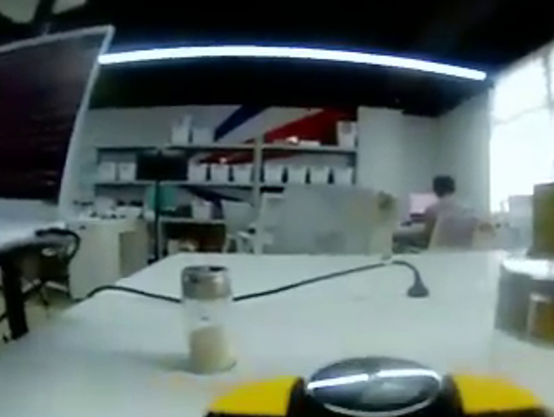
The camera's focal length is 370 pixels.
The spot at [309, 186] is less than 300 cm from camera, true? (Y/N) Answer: Y
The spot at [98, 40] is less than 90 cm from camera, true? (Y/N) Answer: Y
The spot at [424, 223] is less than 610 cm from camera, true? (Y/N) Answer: Y
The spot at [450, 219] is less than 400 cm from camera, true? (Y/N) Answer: Y
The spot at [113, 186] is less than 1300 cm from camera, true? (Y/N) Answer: Y
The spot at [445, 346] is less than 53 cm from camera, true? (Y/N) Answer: Y
